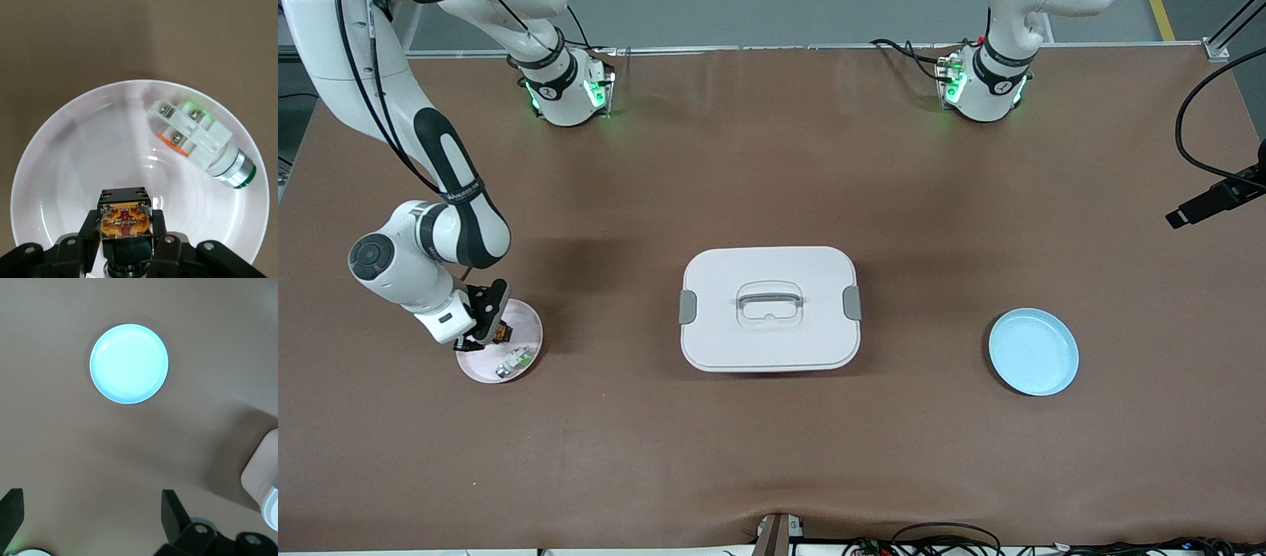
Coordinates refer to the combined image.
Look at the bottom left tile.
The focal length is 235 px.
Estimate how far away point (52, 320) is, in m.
0.547
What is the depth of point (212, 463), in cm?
63.1
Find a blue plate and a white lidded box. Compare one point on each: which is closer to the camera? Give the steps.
Blue plate: pixel (129, 363), depth ≈ 56.4 cm
White lidded box: pixel (274, 485), depth ≈ 48.8 cm
Compare the depths: 48.8 < 56.4
Closer to the camera: white lidded box
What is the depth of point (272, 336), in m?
0.560
